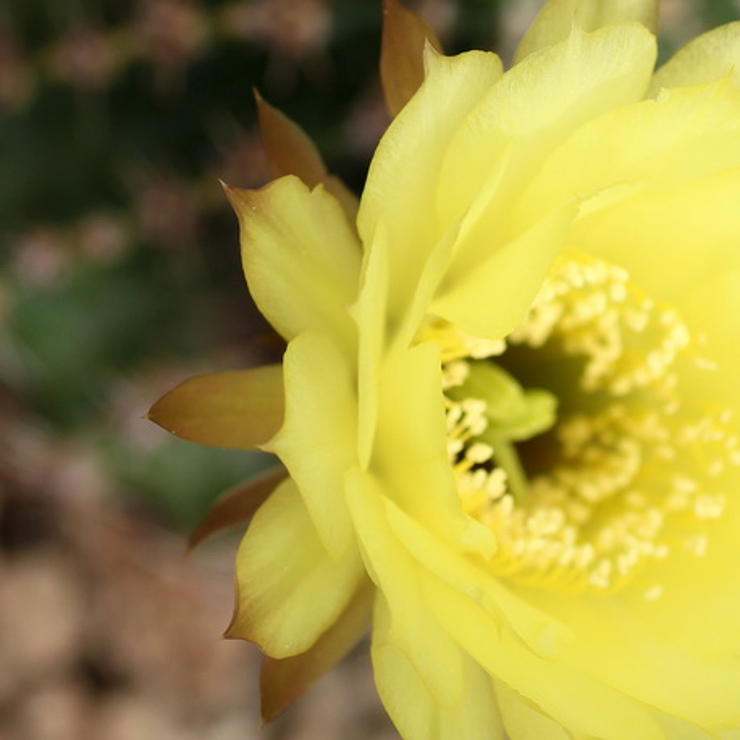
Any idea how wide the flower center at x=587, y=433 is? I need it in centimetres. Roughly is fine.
3 cm
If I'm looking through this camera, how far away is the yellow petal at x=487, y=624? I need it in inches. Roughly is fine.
8 in
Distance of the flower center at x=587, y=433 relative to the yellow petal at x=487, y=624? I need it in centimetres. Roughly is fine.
5 cm
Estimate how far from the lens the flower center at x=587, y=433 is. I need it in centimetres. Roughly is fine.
25 cm
